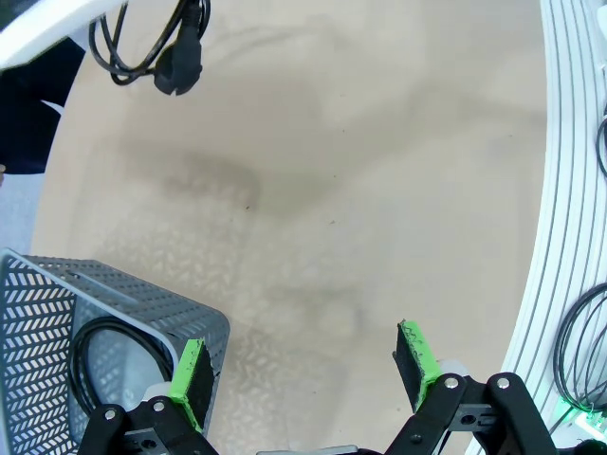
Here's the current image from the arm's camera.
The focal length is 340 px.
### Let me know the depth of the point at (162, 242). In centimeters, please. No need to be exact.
Roughly 34 centimetres

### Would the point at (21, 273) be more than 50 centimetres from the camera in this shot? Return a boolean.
False

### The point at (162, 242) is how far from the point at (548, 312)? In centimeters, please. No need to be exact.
Roughly 42 centimetres

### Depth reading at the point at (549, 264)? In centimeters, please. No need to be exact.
Roughly 30 centimetres

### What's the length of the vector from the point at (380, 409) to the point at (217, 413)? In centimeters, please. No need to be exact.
Roughly 17 centimetres

